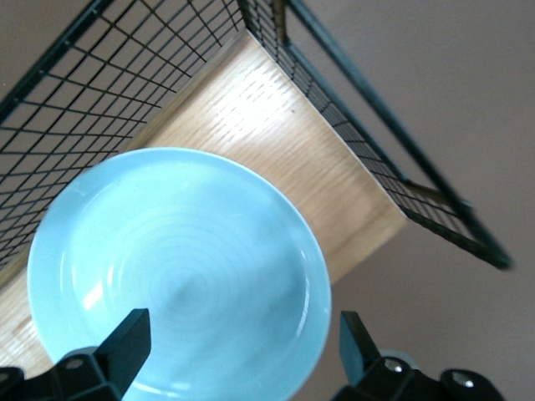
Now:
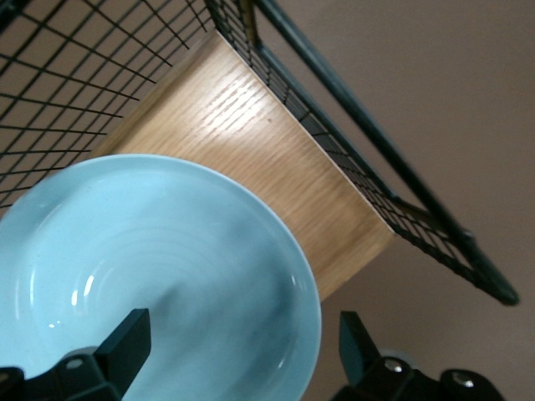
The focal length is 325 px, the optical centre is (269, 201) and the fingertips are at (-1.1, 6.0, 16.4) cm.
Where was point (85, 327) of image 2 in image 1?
[120, 306]
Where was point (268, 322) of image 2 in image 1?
[281, 302]
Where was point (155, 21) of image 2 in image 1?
[196, 21]
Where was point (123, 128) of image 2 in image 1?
[159, 119]
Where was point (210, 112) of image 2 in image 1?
[239, 103]
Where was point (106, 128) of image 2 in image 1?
[146, 117]
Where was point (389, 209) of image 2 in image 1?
[402, 193]
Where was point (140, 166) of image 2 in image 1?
[165, 159]
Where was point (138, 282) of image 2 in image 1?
[165, 264]
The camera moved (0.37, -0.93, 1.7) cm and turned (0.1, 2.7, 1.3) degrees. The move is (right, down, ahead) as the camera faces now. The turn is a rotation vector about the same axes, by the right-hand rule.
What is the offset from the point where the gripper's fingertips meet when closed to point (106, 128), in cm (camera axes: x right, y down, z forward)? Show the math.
In image 1: (146, 117)
Lens distortion: small
Without the rotation = (146, 117) rotated by (-0.1, -2.7, -1.3) degrees = (126, 119)
Shift in x = 126 − 106 = 20 px
Pixels from centre = 126 − 269 = -143 px
Depth = (focal length × move right − pixels from centre × move ahead) / shift = (325 × 0.37 − (-143) × 1.7) / 20 = (120.25 − (-243.1)) / 20 = 363.35 / 20 = 18.2 cm
Right of the camera = (x − centre x) × depth / focal length = (106 − 269) × 18.2 / 325 = -9.1 cm
Down from the camera = (y − centre y) × depth / focal length = (128 − 201) × 18.2 / 325 = -4.1 cm
Offset = (right, down, depth) − fingertips = (-9.1, -4.1, 18.2) − (-1.1, 6.0, 16.4) = (-8.0, -10.1, 1.8) cm
Between the fingers? no
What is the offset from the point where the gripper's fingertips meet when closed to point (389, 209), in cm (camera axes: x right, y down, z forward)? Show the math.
In image 1: (402, 193)
Lens distortion: small
Without the rotation = (402, 193) rotated by (-0.1, -2.7, -1.3) degrees = (384, 191)
Shift in y = 191 − 209 = -18 px
Pixels from centre = 191 − 201 = -10 px
Depth = (focal length × move down − pixels from centre × move ahead) / shift = (325 × (-0.93) − (-10) × 1.7) / (-18) = (-302.25 − (-17)) / (-18) = -285.25 / (-18) = 15.8 cm
Right of the camera = (x − centre x) × depth / focal length = (389 − 269) × 15.8 / 325 = 5.8 cm
Down from the camera = (y − centre y) × depth / focal length = (209 − 201) × 15.8 / 325 = 0.4 cm
Offset = (right, down, depth) − fingertips = (5.8, 0.4, 15.8) − (-1.1, 6.0, 16.4) = (6.9, -5.6, -0.6) cm
Between the fingers? no
